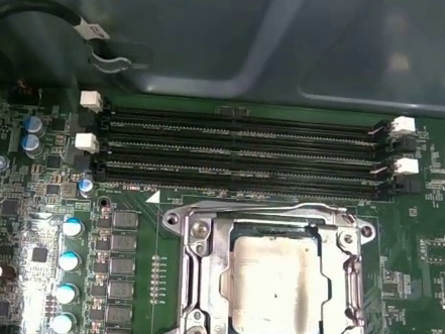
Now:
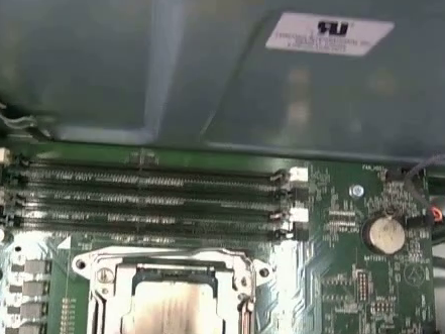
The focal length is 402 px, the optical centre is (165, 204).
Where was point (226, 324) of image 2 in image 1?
[332, 284]
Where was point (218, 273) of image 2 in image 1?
[320, 230]
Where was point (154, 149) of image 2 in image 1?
[244, 103]
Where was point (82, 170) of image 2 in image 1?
[171, 120]
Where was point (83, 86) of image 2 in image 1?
[202, 6]
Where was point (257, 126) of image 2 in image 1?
[369, 66]
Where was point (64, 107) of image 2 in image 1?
[167, 42]
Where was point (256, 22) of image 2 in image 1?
out of view
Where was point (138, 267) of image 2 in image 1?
[235, 222]
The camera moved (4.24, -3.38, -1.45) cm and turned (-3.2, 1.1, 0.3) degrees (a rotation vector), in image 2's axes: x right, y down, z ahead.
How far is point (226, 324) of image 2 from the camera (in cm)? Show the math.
In image 1: (332, 284)
Lens distortion: small
Without the rotation = (332, 284) rotated by (3.2, -1.1, -0.3) degrees = (322, 260)
Parallax in x = 322 − 226 = 96 px
Pixels from centre = 322 − 165 = 157 px
Depth = (focal length × move right − pixels from centre × move ahead) / parallax = (402 × 4.24 − 157 × (-1.45)) / 96 = (1704.48 − (-227.65)) / 96 = 1932.13 / 96 = 20.1 cm
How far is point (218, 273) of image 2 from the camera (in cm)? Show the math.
In image 1: (320, 230)
Lens distortion: small
Without the rotation = (320, 230) rotated by (3.2, -1.1, -0.3) degrees = (311, 207)
Parallax in x = 311 − 218 = 93 px
Pixels from centre = 311 − 165 = 146 px
Depth = (focal length × move right − pixels from centre × move ahead) / parallax = (402 × 4.24 − 146 × (-1.45)) / 93 = (1704.48 − (-211.7)) / 93 = 1916.18 / 93 = 20.6 cm
